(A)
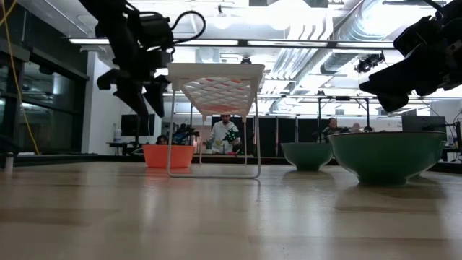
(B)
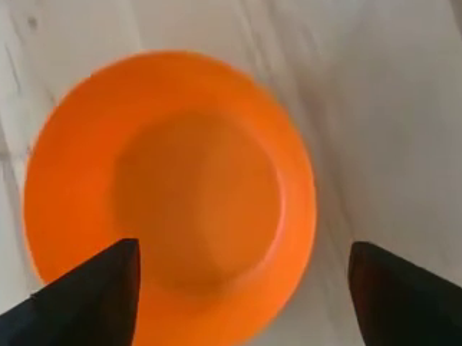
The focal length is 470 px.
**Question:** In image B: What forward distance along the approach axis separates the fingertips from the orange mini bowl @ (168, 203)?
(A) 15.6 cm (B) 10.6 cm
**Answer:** B

